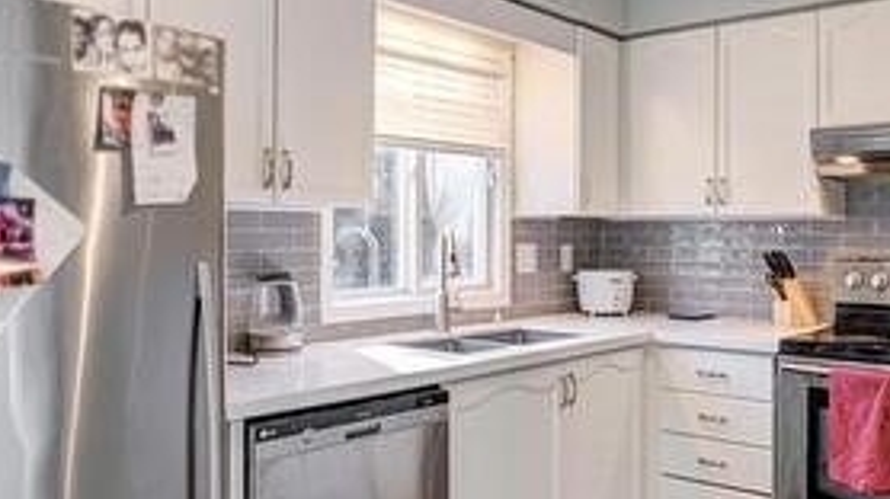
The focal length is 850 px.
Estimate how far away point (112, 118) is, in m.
1.514
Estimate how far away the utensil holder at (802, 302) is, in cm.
331.4
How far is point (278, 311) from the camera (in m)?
2.502
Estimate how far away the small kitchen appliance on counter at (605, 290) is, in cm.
368.8
